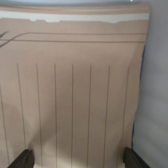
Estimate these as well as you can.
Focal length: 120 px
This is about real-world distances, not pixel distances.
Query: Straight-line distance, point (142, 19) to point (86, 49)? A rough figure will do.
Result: approx. 4 cm
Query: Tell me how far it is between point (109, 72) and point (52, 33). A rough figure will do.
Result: approx. 4 cm
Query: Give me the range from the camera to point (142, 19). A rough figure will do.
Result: approx. 8 cm
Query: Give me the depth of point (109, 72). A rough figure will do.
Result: approx. 9 cm
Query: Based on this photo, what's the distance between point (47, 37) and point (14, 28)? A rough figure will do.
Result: approx. 2 cm
